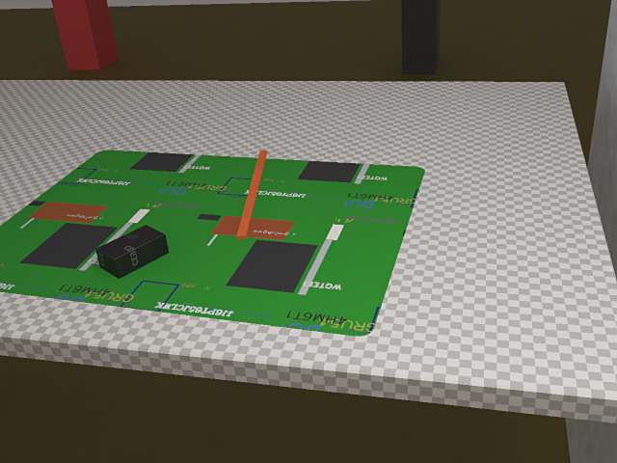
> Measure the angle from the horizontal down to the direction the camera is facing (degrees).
30
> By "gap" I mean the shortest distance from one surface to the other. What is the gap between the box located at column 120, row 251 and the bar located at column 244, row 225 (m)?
0.083
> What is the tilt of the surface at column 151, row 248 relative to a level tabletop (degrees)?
90
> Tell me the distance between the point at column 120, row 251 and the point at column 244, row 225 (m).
0.158
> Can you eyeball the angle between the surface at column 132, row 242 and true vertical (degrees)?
90
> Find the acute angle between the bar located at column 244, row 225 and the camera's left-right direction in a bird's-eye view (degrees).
87
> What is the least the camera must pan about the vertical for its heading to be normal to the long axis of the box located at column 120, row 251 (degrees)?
47
